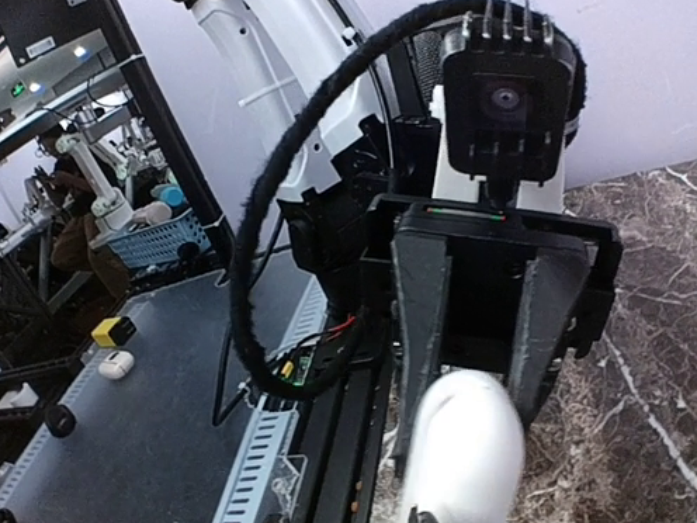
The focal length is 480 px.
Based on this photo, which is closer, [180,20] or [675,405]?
[675,405]

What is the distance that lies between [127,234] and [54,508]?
62.3 cm

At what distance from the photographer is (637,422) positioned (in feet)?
0.87

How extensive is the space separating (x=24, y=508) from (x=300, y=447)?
348 millimetres

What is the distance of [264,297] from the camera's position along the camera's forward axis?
0.61m

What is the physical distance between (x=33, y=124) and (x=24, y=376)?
440mm

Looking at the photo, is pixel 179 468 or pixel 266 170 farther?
pixel 179 468

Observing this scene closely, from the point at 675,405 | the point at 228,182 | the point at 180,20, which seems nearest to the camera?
the point at 675,405

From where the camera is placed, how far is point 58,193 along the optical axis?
2910 mm

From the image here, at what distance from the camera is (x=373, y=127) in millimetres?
281

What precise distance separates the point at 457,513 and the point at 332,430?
295 mm

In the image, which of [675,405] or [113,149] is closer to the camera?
[675,405]

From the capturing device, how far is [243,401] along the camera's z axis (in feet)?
1.45

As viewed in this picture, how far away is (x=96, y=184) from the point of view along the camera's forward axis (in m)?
1.15

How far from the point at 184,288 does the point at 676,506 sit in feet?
2.36

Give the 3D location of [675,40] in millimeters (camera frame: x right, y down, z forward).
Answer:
(423, -295, 484)

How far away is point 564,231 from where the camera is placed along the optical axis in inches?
6.72

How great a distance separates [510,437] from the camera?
9.9 centimetres

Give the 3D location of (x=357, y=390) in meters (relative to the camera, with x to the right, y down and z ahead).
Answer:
(0.008, 0.109, 0.400)

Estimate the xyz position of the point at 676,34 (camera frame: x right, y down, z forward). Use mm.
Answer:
(424, -302, 480)

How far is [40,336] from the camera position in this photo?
2.91 metres

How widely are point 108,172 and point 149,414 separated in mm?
919

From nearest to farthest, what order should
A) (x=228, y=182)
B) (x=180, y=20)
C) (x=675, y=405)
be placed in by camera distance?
(x=675, y=405) → (x=180, y=20) → (x=228, y=182)
